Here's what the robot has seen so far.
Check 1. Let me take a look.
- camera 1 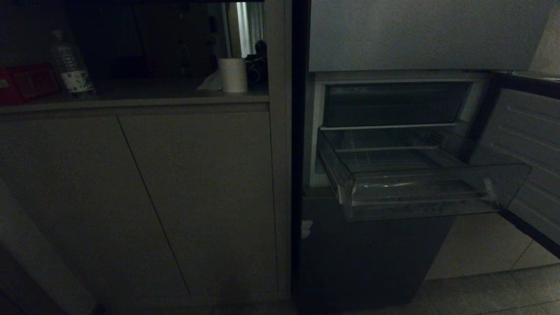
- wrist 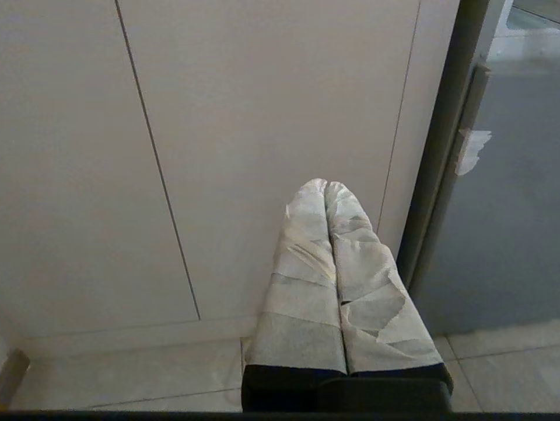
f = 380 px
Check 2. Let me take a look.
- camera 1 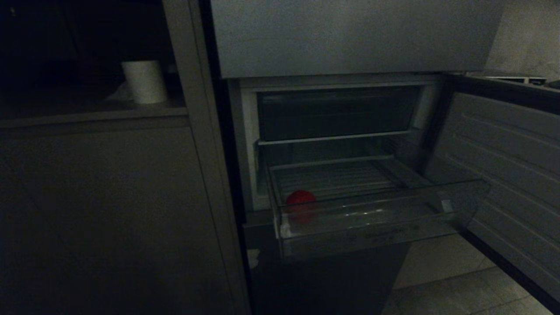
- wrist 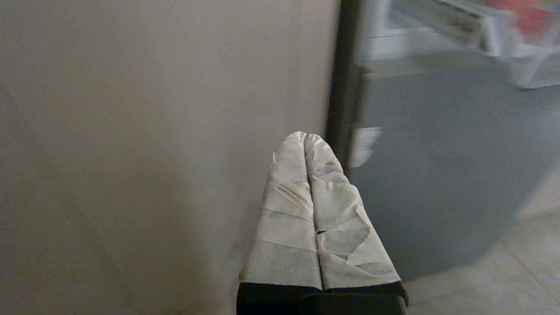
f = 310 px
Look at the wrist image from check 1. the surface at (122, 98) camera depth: 0.61 metres
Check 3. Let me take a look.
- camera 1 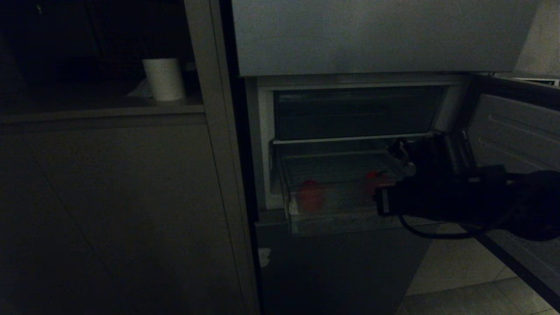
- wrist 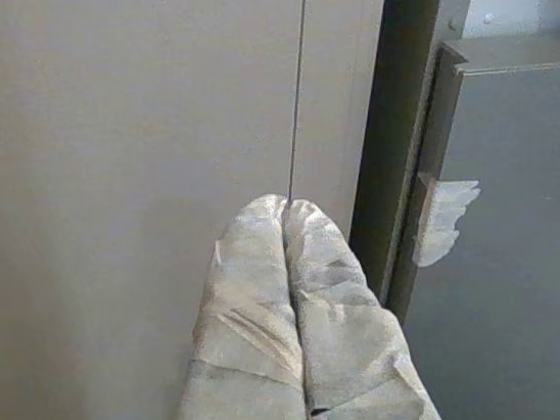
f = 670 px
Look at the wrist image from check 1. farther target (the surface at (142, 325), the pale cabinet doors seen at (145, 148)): the surface at (142, 325)
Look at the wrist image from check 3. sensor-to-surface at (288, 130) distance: 0.57 metres
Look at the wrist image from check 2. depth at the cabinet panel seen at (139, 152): 0.54 metres
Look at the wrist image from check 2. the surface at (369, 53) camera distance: 0.50 metres
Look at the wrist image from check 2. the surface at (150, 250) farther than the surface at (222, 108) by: 0.18 metres
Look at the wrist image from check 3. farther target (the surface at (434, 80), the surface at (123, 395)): the surface at (123, 395)
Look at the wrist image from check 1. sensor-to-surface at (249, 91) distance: 0.62 metres
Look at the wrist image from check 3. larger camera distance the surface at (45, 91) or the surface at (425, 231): the surface at (425, 231)
